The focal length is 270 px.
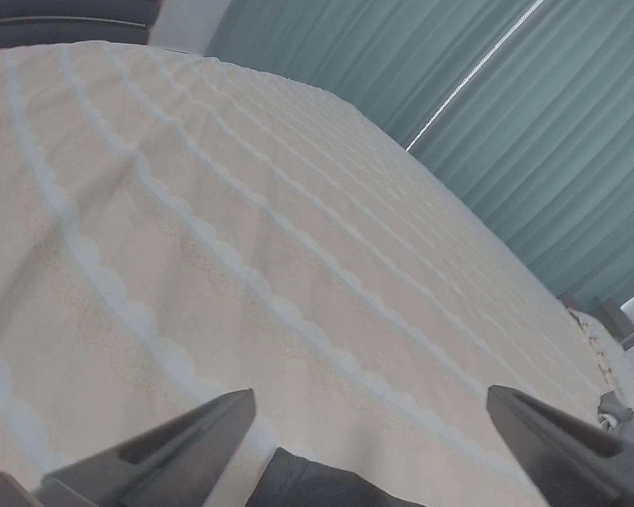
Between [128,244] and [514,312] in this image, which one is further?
[514,312]

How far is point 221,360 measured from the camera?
0.464 feet

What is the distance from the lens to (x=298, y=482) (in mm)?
105

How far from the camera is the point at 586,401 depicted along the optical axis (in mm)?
363

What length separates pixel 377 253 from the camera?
309mm

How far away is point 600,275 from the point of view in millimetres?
1068

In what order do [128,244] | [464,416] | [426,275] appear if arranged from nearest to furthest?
[128,244] → [464,416] → [426,275]

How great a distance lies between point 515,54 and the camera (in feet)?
3.012

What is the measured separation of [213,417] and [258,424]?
0.065 metres

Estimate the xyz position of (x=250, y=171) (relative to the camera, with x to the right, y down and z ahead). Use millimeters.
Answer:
(-74, -89, 289)

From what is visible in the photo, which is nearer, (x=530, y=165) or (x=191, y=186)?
(x=191, y=186)

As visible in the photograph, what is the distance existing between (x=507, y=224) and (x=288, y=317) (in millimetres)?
1534

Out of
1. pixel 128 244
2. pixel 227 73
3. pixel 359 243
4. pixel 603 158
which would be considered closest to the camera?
pixel 128 244

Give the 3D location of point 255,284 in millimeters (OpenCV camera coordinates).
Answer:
(-44, 22, 191)

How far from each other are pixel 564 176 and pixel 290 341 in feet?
5.353

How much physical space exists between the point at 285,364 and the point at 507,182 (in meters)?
1.522

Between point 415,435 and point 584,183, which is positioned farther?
point 584,183

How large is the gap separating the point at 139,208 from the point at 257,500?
0.193 metres

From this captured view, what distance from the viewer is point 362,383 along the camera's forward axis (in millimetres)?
176

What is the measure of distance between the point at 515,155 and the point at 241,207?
1479mm

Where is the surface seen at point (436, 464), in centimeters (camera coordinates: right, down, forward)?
(8.0, 15.5, 14.8)

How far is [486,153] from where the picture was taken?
1.184 m

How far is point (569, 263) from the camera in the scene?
1148mm
